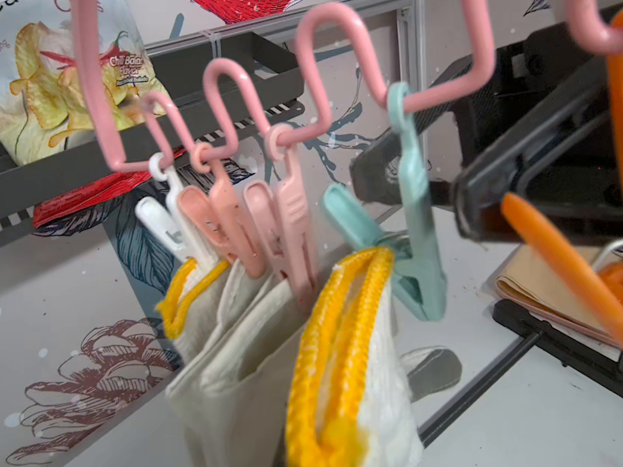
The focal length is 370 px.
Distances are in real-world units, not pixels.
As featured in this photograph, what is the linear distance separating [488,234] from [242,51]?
493 millimetres

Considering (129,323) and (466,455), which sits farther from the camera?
(129,323)

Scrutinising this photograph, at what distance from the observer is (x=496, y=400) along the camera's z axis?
47.1 centimetres

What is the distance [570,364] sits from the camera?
49.0 cm

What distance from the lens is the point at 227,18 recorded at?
0.541 meters

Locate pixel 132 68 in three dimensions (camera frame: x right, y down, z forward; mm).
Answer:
(-176, -153, 357)

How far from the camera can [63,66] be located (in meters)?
0.302

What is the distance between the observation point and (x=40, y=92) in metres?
0.316

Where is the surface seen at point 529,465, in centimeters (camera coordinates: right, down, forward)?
(22.8, 22.7, 40.9)

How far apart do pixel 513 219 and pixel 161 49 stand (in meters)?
0.461

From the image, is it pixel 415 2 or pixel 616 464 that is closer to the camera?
pixel 616 464

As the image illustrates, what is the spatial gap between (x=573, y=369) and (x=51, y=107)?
2.103 feet

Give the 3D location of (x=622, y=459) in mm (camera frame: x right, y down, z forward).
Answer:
(318, 216, 400)

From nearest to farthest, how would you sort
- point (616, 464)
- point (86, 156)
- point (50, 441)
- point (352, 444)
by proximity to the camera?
point (352, 444)
point (86, 156)
point (616, 464)
point (50, 441)

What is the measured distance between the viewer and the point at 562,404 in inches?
17.93

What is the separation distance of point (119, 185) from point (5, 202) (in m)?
0.087

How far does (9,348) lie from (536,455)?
2.060 feet

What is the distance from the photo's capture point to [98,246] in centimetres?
51.2

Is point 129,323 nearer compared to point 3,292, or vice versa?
point 3,292

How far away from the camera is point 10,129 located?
1.064 feet

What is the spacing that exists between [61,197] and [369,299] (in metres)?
0.320

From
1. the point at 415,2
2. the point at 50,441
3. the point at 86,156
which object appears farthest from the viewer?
the point at 415,2

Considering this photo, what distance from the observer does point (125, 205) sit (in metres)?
0.524
